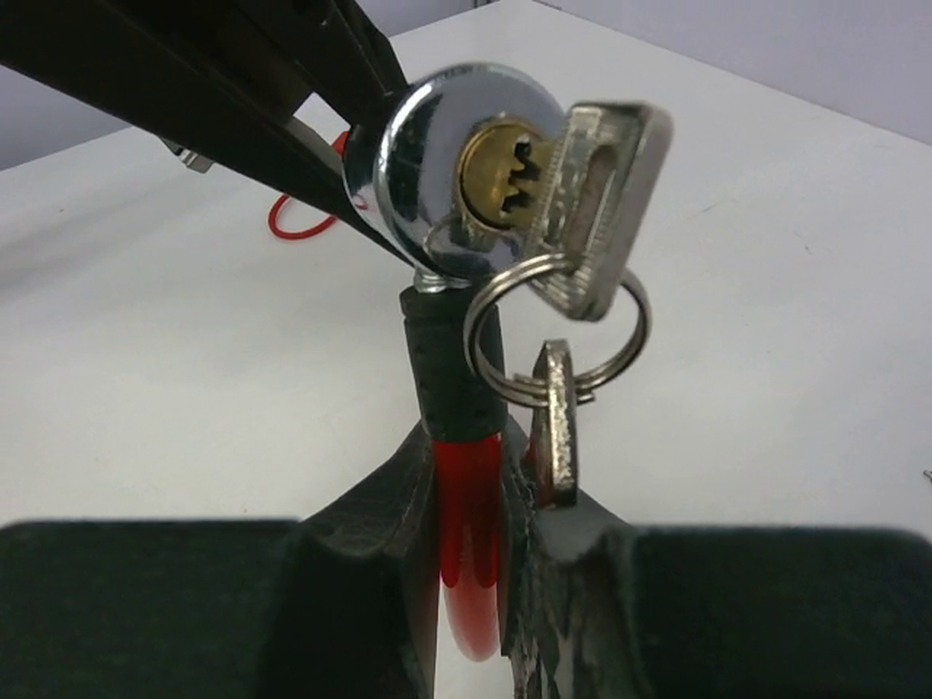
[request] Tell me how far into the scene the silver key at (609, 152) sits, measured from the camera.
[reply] 6.8 centimetres
